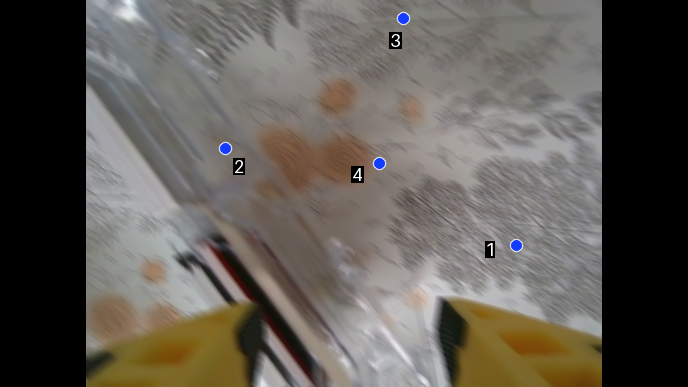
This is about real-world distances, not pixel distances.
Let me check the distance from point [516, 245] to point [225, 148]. Just about 19.2 cm.
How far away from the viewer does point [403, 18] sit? I'd say 18.7 cm.
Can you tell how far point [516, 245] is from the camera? Close to 18.9 cm.
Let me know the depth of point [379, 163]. Estimated at 19.6 cm.
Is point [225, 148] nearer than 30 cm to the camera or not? yes
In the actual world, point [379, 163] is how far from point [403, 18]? Estimated: 8.7 cm.
